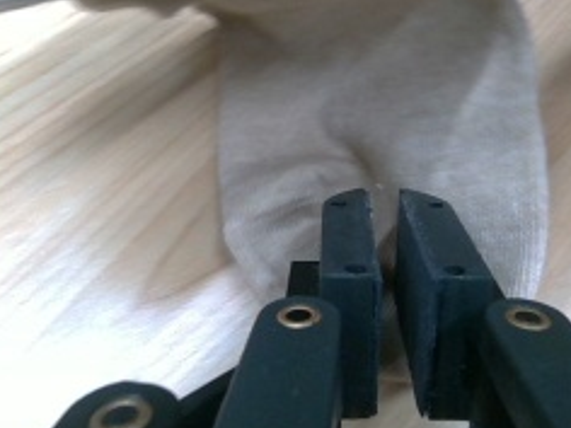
Question: How much distance separates the camera from the surface at 197,64?
a. 10.6 inches
b. 5.6 inches
c. 3.0 inches
Answer: b

Question: How much distance separates the camera from the surface at 412,146?
a. 4.3 inches
b. 2.2 inches
Answer: a

Question: How much distance separates the camera from the surface at 303,218?
a. 4.0 inches
b. 8.5 inches
c. 18.0 inches
Answer: a

Question: How much distance separates the camera from the surface at 189,235?
a. 45.8 inches
b. 10.2 inches
c. 21.6 inches
d. 4.8 inches
Answer: d

